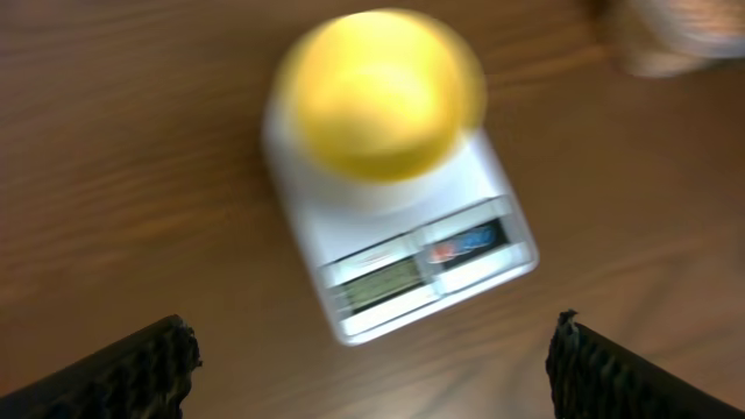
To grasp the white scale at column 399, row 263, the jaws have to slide right.
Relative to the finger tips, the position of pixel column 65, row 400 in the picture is lower.
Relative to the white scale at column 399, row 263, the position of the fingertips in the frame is lower.
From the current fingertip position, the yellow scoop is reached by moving 0.2 inches to the right, 1.4 inches up and 8.8 inches forward.
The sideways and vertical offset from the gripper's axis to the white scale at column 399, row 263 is 0.7 inches to the right and 3.3 inches down.
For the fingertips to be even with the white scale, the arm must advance 6.3 inches.
